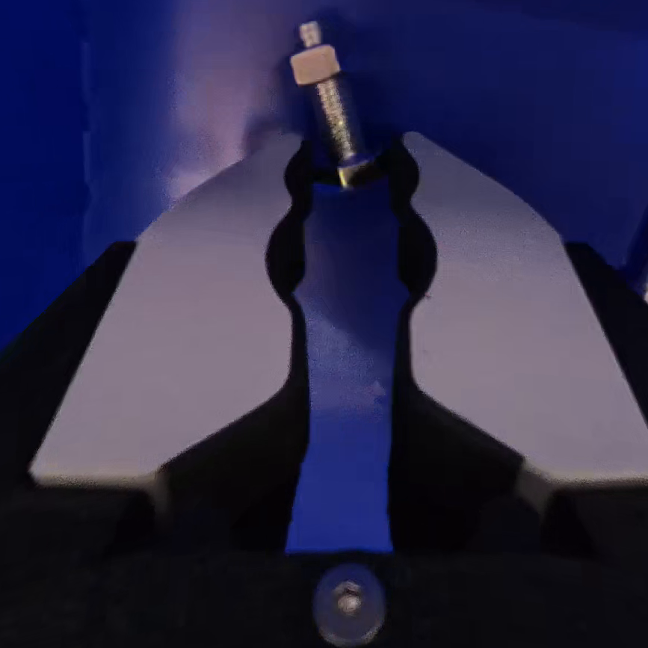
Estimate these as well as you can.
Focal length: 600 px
distance camera point column 457, row 211
Measure in cm. 9.8 cm
Of point column 255, row 56 and point column 267, row 291, which is a longer way from the camera? point column 255, row 56
What is the direct line distance between point column 528, row 271 and point column 457, row 211? Measure in cm. 1.7 cm
Length of the straight line joining point column 416, row 334 and point column 255, row 56? Measure in cm. 8.9 cm
What is the distance between point column 267, row 291 and point column 184, row 244, measured point to point? Measure in cm. 1.8 cm
Find the distance between point column 184, row 244 and the camera. Measure in cm. 9.4 cm
